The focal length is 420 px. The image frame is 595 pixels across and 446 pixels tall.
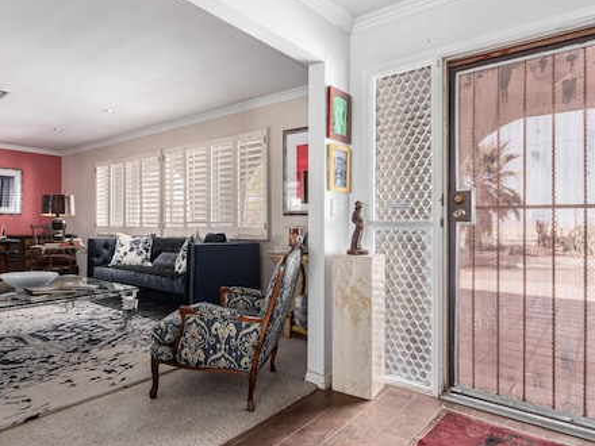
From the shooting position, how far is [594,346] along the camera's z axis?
2.60 meters

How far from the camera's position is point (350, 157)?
121 inches

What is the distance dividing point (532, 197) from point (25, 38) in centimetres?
382

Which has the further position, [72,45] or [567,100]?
[72,45]

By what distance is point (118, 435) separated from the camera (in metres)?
2.01

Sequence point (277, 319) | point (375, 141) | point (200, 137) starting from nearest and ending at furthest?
point (277, 319) < point (375, 141) < point (200, 137)

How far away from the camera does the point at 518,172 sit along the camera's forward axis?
2.79 meters

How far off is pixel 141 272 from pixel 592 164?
14.0ft

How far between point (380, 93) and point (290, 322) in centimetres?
224

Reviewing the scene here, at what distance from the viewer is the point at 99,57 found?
140 inches

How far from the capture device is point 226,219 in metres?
5.37

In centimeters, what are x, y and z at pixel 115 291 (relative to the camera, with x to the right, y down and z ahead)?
(-167, 63, 367)

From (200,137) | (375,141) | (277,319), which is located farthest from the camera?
(200,137)

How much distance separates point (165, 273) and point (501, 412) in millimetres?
3384

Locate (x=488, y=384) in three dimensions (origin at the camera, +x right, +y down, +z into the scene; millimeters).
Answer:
(1205, 1035, 2838)

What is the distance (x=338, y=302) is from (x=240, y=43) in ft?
7.23

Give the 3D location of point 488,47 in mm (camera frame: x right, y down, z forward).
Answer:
(1119, -1039, 2669)

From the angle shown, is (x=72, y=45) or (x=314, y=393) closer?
(x=314, y=393)

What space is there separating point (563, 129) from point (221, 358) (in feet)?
7.90

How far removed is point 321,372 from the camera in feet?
9.37

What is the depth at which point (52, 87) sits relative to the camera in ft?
14.0

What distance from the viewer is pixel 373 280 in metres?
2.68

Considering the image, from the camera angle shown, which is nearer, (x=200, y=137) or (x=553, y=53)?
(x=553, y=53)
